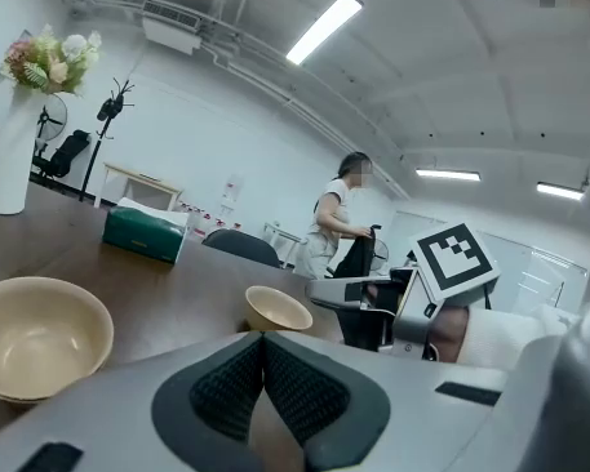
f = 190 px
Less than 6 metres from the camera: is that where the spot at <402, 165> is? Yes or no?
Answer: yes
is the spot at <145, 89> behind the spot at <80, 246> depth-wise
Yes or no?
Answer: yes
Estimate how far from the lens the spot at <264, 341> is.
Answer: approx. 0.10 metres
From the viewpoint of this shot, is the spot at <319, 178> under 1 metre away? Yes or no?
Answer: no
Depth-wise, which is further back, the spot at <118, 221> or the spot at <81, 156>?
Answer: the spot at <81, 156>
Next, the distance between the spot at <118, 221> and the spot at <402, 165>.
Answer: approx. 5.17 metres
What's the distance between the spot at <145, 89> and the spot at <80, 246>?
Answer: approx. 3.31 metres
